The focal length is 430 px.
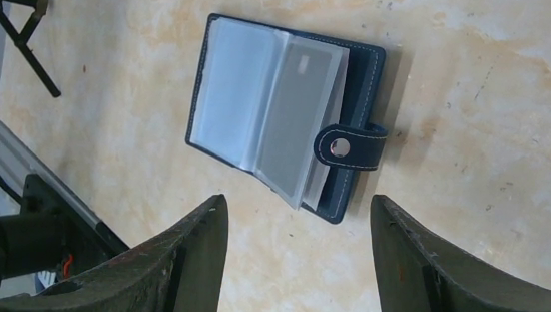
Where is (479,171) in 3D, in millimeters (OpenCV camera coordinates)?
(103, 8, 212)

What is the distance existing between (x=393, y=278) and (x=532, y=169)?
128 mm

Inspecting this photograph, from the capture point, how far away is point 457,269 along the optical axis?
0.082 m

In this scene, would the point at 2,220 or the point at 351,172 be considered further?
the point at 2,220

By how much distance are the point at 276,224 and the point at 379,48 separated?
0.453 feet

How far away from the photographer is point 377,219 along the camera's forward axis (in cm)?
13.3

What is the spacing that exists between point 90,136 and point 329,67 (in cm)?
31.3

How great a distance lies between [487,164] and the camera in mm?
209

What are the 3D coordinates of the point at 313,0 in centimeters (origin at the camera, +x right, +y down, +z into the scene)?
(2.5, -10.0, 27.4)

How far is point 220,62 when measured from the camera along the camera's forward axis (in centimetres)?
31.5

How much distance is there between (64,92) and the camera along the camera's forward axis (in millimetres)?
496

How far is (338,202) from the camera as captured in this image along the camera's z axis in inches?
9.85

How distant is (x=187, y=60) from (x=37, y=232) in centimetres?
24.8

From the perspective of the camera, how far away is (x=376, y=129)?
239 mm

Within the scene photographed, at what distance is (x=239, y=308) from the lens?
0.330m

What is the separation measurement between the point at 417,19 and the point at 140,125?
269 mm

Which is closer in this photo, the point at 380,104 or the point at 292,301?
the point at 380,104

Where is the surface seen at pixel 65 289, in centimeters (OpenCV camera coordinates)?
(-3.5, 2.2, 7.5)

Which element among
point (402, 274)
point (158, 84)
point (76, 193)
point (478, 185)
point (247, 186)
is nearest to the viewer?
point (402, 274)

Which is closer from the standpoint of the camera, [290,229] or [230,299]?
[290,229]

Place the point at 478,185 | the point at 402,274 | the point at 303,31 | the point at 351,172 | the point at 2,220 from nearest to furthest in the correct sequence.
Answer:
1. the point at 402,274
2. the point at 478,185
3. the point at 351,172
4. the point at 303,31
5. the point at 2,220

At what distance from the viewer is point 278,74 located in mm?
281

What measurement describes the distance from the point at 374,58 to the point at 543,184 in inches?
4.16
